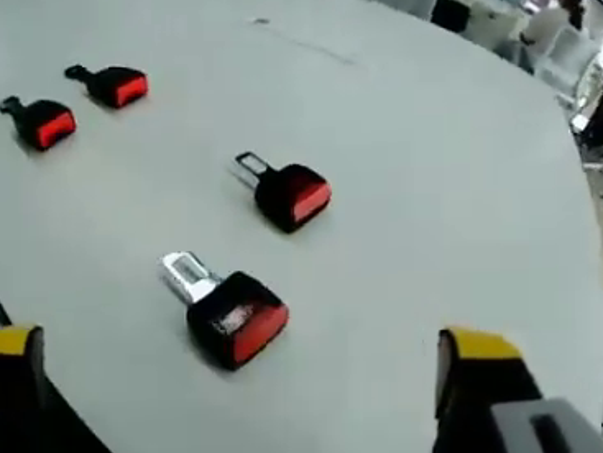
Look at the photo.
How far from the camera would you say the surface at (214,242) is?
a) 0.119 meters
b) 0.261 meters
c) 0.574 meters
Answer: b
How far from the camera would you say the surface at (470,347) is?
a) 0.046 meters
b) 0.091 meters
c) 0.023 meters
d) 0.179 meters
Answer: b
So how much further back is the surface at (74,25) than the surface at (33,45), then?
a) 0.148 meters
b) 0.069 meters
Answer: b
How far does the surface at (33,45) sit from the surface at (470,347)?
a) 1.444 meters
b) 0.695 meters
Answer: b
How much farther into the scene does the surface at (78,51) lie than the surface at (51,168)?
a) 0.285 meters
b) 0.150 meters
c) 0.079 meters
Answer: b
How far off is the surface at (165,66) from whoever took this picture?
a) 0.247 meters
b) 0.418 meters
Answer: b
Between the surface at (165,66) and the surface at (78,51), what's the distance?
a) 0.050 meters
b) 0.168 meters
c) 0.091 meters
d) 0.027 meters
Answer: b
